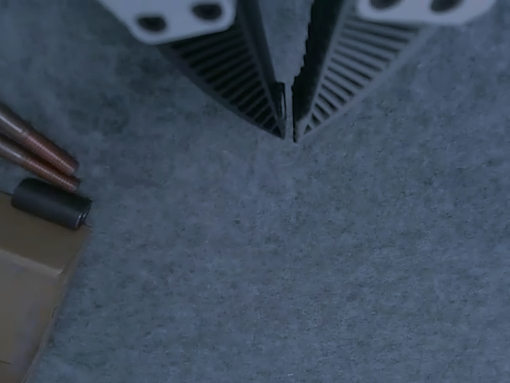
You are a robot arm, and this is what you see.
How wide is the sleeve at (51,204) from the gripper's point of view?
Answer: Just about 17 millimetres.
